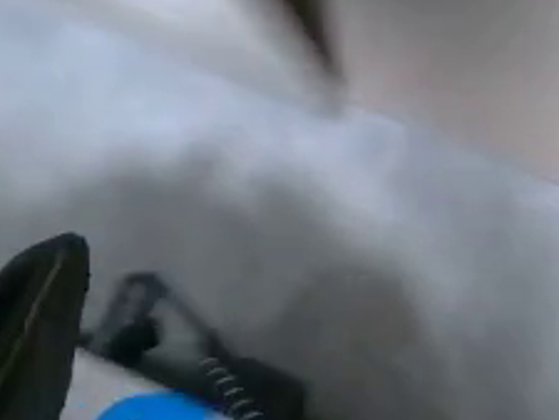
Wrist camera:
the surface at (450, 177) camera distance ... 664 mm
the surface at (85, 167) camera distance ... 760 mm
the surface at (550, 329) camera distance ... 625 mm
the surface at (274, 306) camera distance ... 693 mm
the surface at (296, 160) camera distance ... 703 mm
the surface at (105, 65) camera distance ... 760 mm
